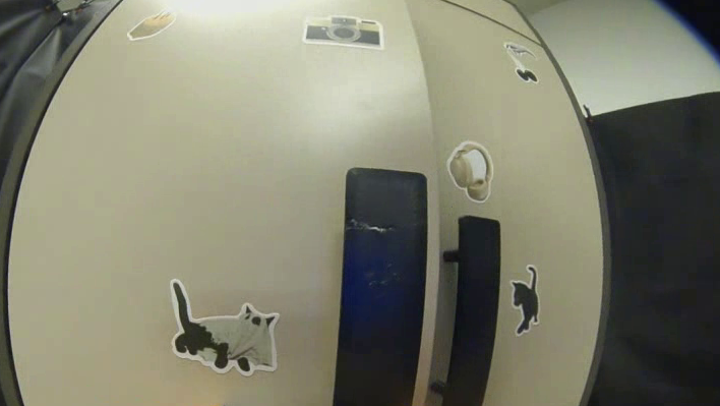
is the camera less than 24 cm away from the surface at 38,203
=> Yes.
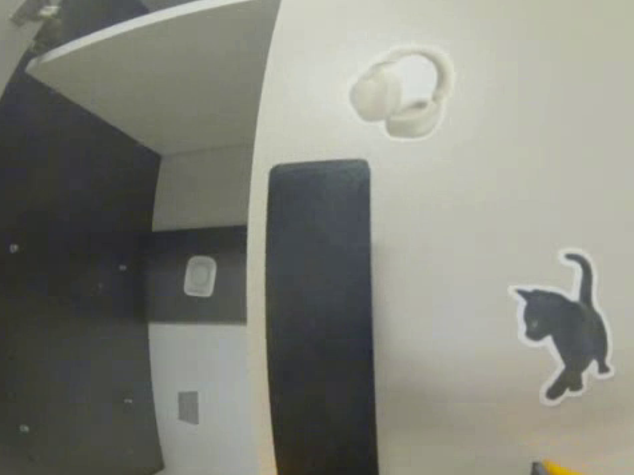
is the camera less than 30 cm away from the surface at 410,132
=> Yes.
